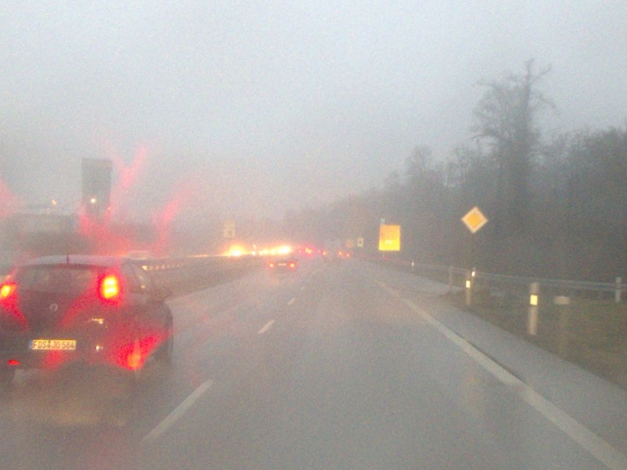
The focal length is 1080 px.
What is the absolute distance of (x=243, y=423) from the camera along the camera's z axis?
9.67 meters

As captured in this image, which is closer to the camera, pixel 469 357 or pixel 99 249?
pixel 99 249

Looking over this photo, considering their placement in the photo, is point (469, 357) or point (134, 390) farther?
point (469, 357)

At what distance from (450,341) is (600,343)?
1356 cm

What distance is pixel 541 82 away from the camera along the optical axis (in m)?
32.4

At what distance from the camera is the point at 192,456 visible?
8.07 metres

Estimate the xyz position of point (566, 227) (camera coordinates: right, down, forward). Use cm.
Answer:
(769, -21, 3233)

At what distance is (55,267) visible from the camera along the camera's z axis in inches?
425

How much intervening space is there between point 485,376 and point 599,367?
58.2 feet

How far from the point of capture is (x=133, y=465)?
25.3 feet

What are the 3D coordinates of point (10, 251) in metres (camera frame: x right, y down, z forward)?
(-2.96, 0.16, 10.74)

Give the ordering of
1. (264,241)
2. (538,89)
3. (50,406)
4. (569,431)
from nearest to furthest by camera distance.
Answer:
(569,431) → (50,406) → (538,89) → (264,241)

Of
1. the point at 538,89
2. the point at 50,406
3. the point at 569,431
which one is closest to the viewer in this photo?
the point at 569,431

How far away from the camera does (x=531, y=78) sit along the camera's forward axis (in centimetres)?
3234

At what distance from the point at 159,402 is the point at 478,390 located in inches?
900

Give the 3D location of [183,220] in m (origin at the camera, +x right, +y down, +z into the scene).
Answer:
(-8.08, -0.88, 67.49)

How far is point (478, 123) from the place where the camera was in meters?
32.7

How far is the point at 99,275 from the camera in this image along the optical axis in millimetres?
11084

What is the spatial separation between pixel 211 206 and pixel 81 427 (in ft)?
188

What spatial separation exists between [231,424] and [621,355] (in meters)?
9.36

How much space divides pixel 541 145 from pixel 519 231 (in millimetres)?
2591

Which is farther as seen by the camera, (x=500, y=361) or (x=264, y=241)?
(x=264, y=241)

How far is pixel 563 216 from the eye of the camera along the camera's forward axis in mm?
32518
